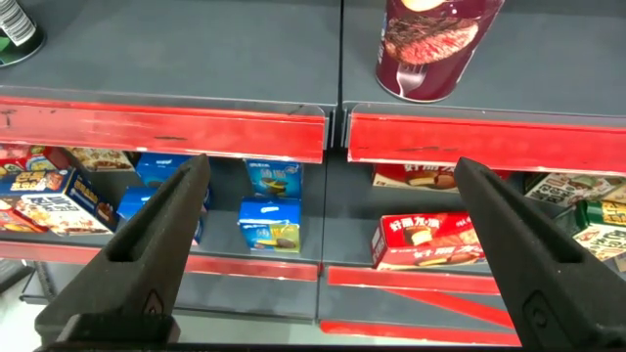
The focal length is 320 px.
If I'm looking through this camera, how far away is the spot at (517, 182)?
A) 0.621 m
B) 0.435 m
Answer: A
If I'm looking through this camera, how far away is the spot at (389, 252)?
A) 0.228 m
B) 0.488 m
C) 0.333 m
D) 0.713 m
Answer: B
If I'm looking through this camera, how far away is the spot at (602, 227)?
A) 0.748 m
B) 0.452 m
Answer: B
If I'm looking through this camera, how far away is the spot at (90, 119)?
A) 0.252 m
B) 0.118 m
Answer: A
